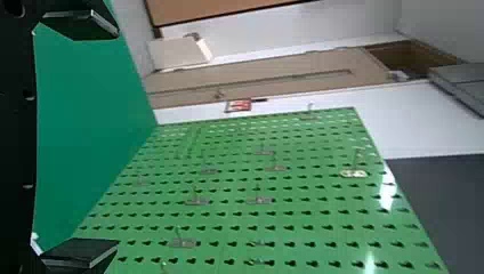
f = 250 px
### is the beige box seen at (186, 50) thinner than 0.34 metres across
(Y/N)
Y

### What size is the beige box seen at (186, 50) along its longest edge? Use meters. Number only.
0.64

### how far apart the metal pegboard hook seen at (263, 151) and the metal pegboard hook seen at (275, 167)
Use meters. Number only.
0.12

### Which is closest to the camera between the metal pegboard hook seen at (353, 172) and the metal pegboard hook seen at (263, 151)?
metal pegboard hook seen at (353, 172)

